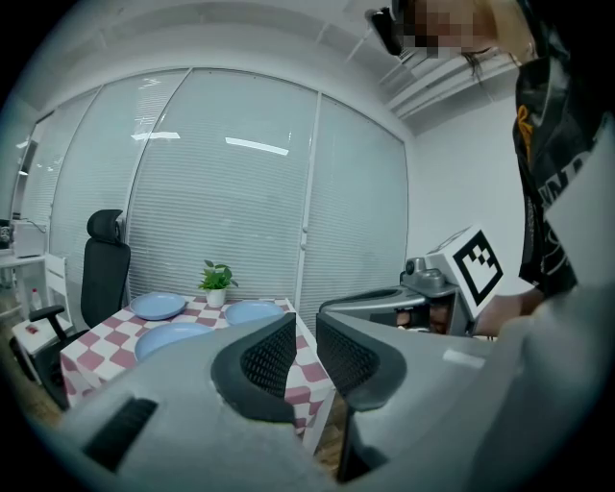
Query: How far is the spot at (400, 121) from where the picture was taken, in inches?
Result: 51.4 inches, roughly.
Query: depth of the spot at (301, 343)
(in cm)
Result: It's roughly 44.2 centimeters from the lens.
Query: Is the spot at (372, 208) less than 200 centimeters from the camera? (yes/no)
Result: Yes
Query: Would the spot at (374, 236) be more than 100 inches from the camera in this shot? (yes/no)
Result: No
